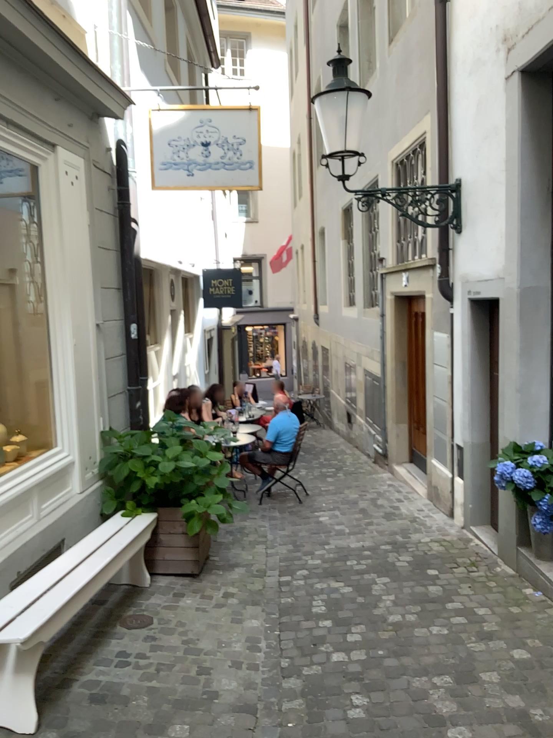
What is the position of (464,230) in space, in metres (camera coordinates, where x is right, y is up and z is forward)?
(1.47, 1.08, 4.90)

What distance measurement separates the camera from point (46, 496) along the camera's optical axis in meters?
3.73

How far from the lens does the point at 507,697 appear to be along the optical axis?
9.00ft

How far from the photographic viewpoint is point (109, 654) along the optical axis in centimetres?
324

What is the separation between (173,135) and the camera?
462 cm

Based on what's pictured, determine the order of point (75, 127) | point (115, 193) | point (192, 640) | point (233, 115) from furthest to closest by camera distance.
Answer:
point (115, 193) → point (233, 115) → point (75, 127) → point (192, 640)

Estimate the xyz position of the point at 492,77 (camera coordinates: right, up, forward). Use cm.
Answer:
(149, 200, 428)

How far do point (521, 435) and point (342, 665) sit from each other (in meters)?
2.05

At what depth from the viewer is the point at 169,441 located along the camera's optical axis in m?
4.57

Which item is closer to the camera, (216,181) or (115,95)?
(115,95)

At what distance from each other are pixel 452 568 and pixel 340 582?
0.82 meters

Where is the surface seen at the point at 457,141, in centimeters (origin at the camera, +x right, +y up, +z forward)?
(145, 181, 498)

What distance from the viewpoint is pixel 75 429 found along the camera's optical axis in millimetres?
4172

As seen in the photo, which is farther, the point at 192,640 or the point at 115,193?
the point at 115,193

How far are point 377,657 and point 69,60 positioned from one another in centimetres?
373

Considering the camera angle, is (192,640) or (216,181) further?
(216,181)

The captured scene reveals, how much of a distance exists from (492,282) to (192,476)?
102 inches

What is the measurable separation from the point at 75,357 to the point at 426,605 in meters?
2.75

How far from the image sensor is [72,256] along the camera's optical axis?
4074mm

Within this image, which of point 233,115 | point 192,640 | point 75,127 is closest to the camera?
point 192,640

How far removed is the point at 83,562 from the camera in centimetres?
322

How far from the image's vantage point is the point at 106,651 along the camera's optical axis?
129 inches

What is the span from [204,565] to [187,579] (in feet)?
0.81
